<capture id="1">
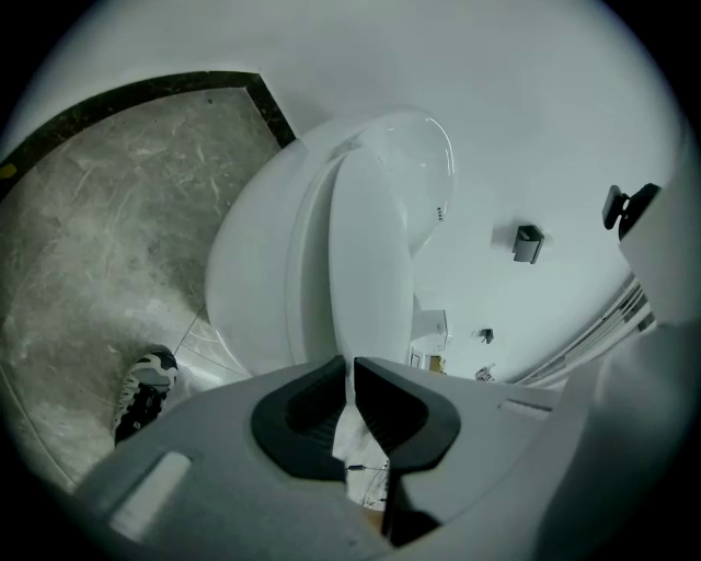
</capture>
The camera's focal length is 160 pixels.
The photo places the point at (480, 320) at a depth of 1.225 meters.
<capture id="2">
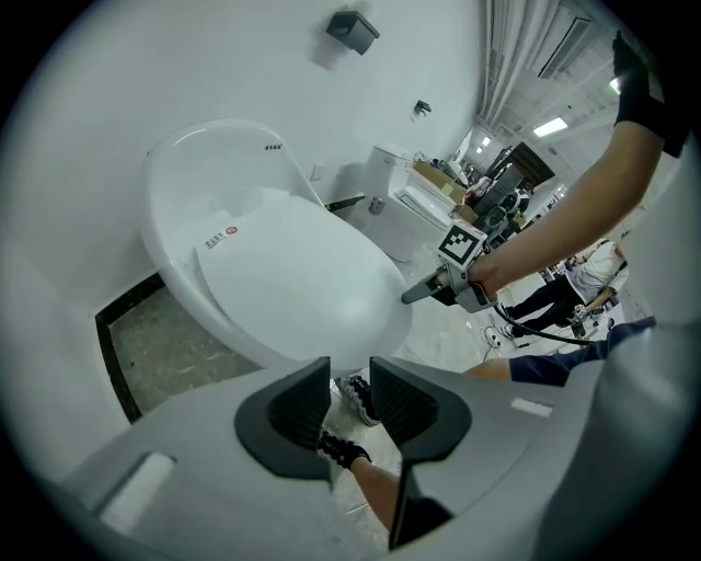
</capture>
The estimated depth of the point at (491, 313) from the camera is 1.376 meters.
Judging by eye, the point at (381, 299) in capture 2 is 0.333 meters from the camera.
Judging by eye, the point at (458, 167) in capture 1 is 0.528 meters from the camera.
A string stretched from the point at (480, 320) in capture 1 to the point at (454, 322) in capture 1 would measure 0.240 meters.
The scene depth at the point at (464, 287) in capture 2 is 0.256 meters.
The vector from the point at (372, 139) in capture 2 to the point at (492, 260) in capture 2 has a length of 1.250 meters.
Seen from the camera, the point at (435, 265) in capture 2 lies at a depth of 1.448 meters.
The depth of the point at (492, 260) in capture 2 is 0.220 meters.
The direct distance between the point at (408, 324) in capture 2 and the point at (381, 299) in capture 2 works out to 0.078 meters.
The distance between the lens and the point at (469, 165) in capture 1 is 0.508 meters.
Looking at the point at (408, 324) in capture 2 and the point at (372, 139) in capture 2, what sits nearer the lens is the point at (408, 324) in capture 2.
